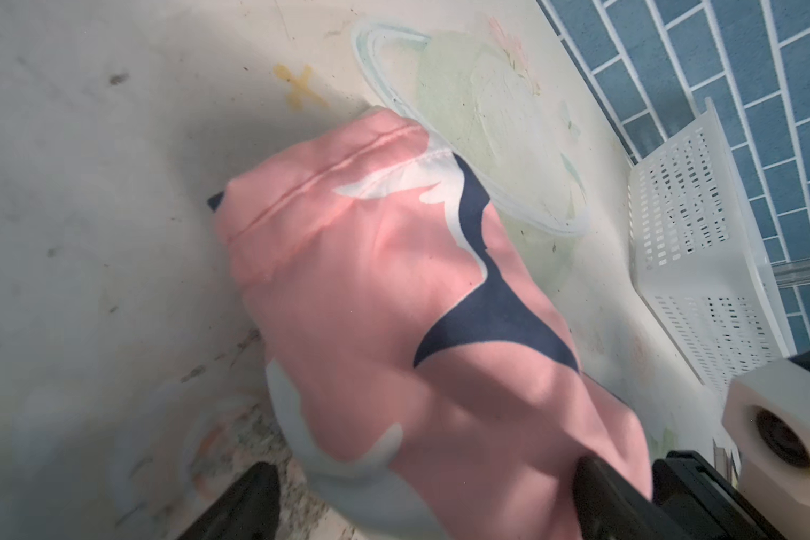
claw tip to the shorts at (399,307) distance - 0.041 m
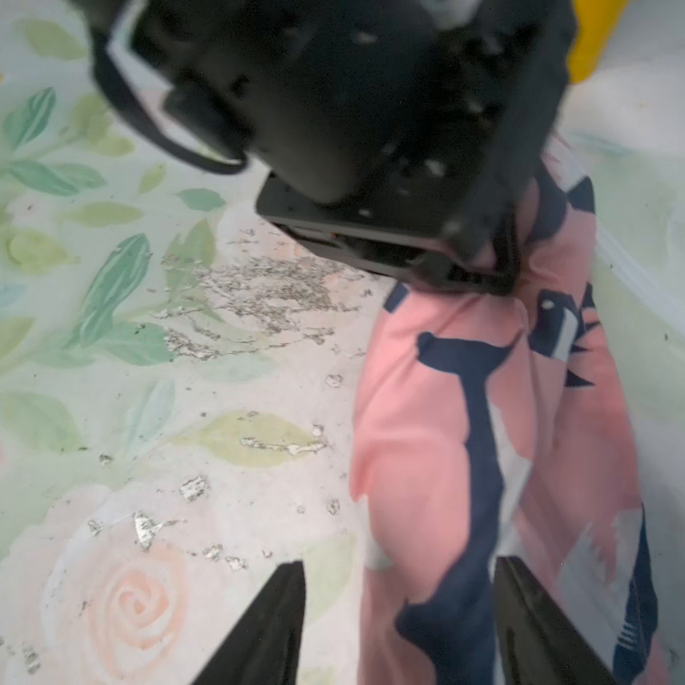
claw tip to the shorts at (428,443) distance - 0.043 m
